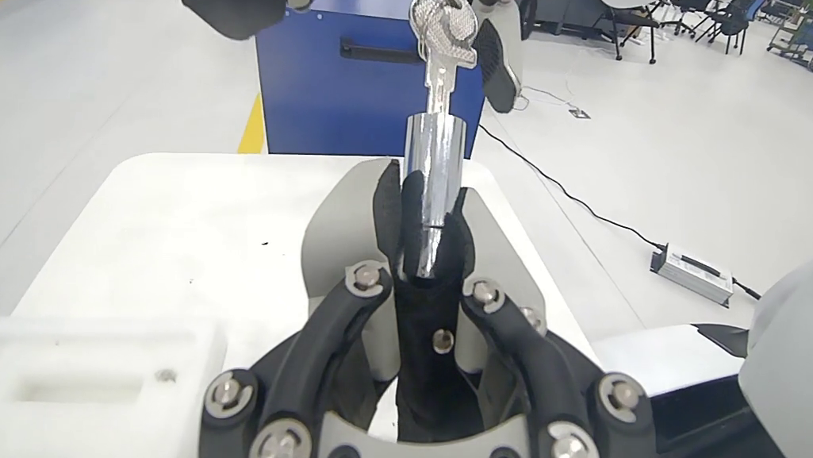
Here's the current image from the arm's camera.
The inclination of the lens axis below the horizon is 41°.
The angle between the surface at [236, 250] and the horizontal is 0°.
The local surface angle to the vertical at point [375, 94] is 4°.
